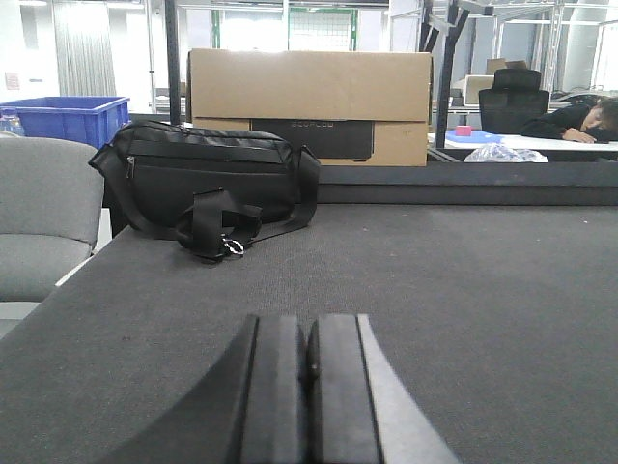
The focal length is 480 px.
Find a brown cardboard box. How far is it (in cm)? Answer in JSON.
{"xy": [359, 103], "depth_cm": 88.3}
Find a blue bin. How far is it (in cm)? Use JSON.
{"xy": [87, 120], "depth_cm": 137.9}
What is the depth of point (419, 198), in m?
0.909
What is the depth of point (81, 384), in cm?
37.9
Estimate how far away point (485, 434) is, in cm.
32.6
